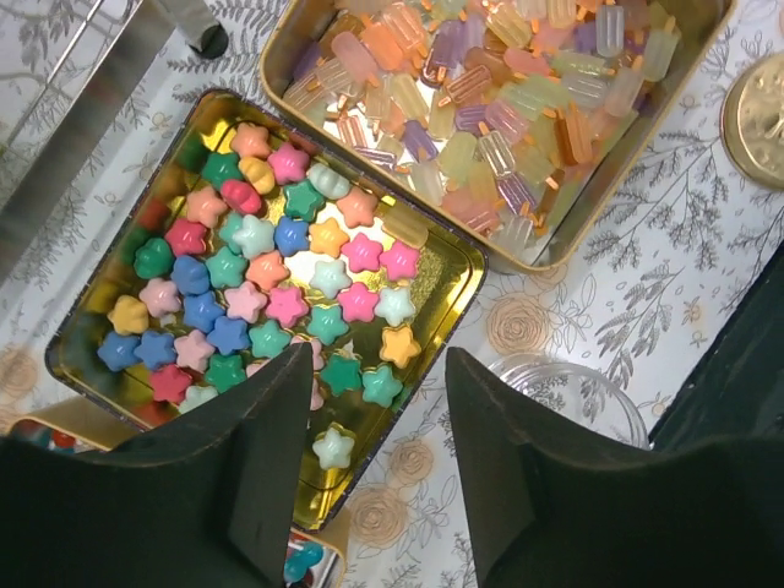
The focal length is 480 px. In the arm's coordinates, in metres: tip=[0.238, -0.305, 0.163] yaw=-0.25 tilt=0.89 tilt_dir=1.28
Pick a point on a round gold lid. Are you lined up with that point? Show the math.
Round gold lid: pixel (752, 113)
Spot straight below the gripper: (369, 331)
Offset right in the image ≈ 0.226 m
Offset up in the image ≈ 0.131 m
Image right, in the arm's axes = (cos(yaw), sin(yaw)) = (cos(-0.25), sin(-0.25)) = (0.969, -0.247)
Image up, in the arm's axes = (-sin(yaw), cos(yaw)) = (0.247, 0.969)
Move = offset right * image right + offset up * image up = 0.226 * (0.969, -0.247) + 0.131 * (0.247, 0.969) = (0.251, 0.071) m
New position = tip + move = (0.238, -0.305) + (0.251, 0.071) = (0.489, -0.234) m
Length of the move = sqrt(0.251^2 + 0.071^2) = 0.261 m
Lined up (within 0.02 m)? 0.261 >= 0.02, so no
